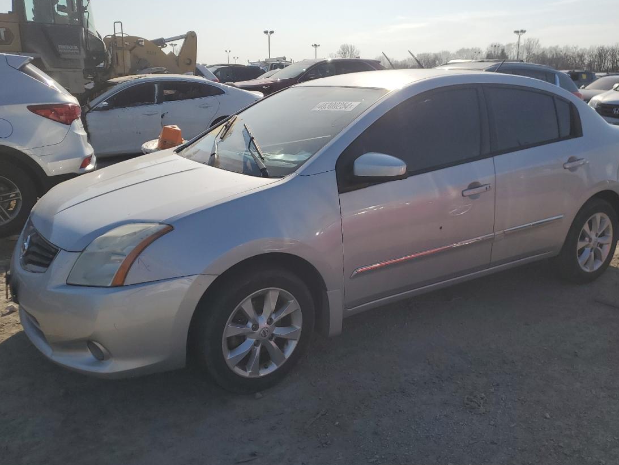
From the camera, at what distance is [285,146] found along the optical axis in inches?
138

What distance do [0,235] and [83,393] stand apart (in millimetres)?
3179

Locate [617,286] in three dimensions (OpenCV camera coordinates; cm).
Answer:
(249, 44, 448)

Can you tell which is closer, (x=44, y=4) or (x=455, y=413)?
(x=455, y=413)

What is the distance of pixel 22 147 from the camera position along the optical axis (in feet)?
17.9

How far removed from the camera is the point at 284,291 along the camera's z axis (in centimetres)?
302

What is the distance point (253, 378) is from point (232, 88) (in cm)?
795

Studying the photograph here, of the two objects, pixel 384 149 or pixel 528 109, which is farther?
pixel 528 109

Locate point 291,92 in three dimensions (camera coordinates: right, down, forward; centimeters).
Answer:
(-14, -107, 431)

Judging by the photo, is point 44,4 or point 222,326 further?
point 44,4

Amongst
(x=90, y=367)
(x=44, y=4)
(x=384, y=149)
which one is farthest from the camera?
(x=44, y=4)

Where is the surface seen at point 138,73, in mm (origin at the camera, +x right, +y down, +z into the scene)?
(-4437, -4127, 14739)

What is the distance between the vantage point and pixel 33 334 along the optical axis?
3.04 m

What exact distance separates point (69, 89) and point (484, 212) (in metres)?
11.6

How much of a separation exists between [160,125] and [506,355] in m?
7.36

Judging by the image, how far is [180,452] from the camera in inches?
104

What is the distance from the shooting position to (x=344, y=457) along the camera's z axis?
2.58 metres

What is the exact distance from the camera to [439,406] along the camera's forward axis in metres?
2.95

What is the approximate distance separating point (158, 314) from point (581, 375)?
239 centimetres

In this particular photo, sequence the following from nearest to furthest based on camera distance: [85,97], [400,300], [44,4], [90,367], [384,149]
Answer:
1. [90,367]
2. [384,149]
3. [400,300]
4. [85,97]
5. [44,4]

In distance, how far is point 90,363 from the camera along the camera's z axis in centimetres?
277

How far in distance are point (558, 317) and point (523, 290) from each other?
51cm

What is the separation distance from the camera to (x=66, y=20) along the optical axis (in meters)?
13.0
